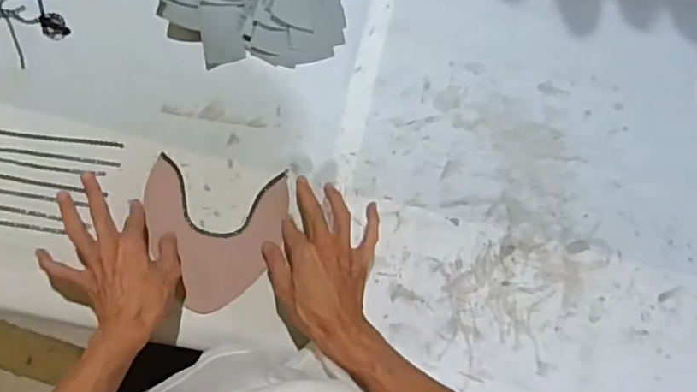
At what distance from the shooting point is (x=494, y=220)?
2.385ft

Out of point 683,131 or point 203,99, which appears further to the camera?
point 683,131

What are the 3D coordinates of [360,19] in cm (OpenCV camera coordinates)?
(1.3, -21.5, 71.7)

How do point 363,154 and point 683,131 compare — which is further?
point 683,131

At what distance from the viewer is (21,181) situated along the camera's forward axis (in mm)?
635

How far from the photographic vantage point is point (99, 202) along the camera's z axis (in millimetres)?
602

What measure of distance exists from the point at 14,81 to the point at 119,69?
11.8 centimetres

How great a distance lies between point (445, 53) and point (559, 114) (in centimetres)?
16.3

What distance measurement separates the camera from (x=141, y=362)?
644mm

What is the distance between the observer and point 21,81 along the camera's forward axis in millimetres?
644

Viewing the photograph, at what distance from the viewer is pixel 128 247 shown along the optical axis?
56.1cm

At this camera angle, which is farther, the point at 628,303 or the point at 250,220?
the point at 628,303

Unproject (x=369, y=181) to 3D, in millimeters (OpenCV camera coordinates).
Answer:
(23, -17, 703)

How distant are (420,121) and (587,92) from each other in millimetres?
216

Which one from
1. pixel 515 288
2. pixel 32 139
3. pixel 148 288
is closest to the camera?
pixel 148 288

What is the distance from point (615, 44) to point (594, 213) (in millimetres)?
212

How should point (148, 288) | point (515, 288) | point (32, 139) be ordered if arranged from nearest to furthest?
point (148, 288) → point (32, 139) → point (515, 288)

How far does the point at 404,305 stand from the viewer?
2.296ft

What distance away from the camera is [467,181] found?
72.6cm

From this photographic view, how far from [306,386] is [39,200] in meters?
0.375

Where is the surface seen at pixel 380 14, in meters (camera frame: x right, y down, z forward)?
(0.038, -0.221, 0.720)

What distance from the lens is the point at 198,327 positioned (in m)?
0.649

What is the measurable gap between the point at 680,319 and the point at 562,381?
0.168 metres
